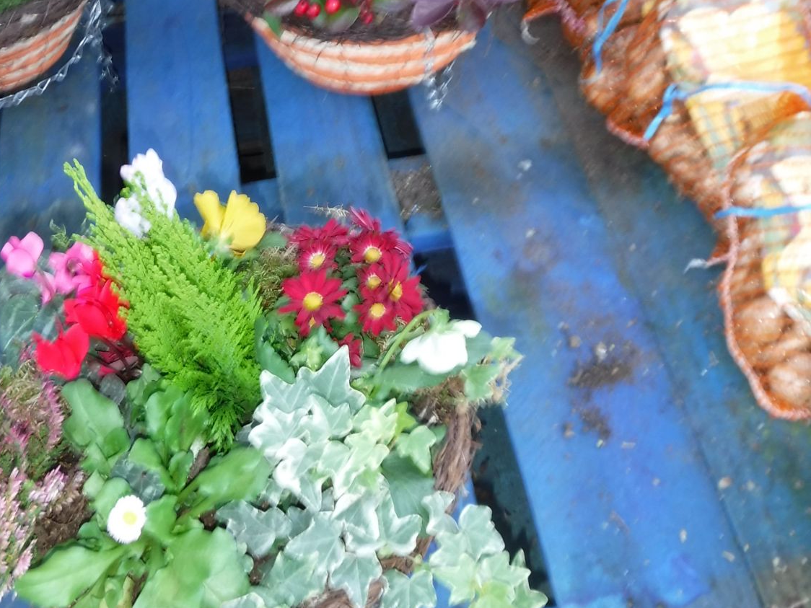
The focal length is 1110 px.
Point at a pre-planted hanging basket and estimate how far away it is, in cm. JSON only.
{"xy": [350, 53], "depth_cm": 127.8}
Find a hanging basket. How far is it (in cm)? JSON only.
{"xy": [338, 603], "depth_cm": 97.4}
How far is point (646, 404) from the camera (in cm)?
117.9
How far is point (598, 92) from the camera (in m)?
1.346
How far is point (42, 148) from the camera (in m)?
1.392
